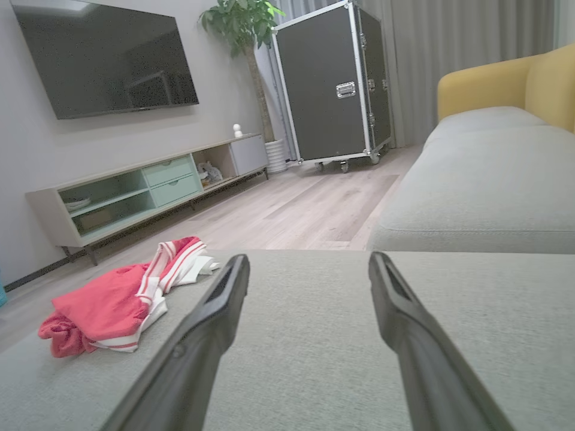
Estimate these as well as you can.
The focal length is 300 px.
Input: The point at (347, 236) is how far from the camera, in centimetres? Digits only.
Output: 140.1
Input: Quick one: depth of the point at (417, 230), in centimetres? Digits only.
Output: 57.1
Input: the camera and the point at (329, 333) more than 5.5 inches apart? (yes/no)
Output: Yes
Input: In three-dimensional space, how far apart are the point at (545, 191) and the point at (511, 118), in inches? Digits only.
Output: 51.2
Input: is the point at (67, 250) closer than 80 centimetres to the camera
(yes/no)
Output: No
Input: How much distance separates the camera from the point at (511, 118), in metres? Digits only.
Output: 1.521
